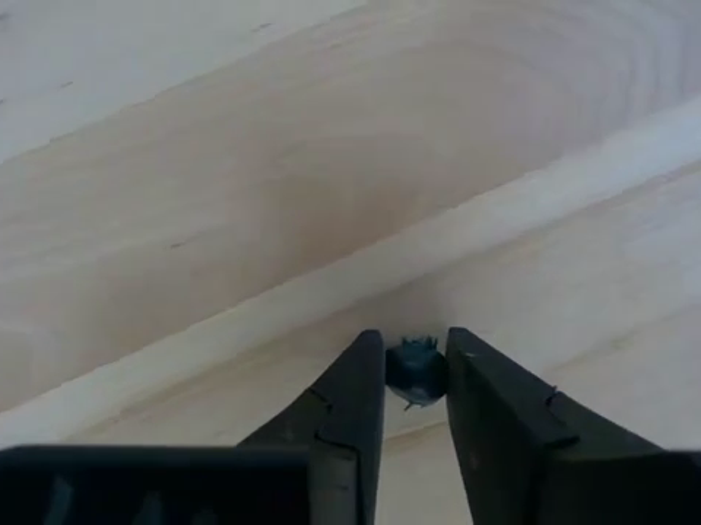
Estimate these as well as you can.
The range from the camera to the small dark berry located at (415, 371) is 95mm.
The real-world distance between pixel (606, 349) and the small dark berry located at (415, 371) is approximately 58mm.
From the lens, pixel (310, 206) is about 104mm away.
The camera is separated from pixel (606, 349) by 119mm.
Along the camera's viewing axis, pixel (466, 83) is 105mm out.
Measured point to point, pixel (621, 360) and pixel (466, 83) are 80mm apart.
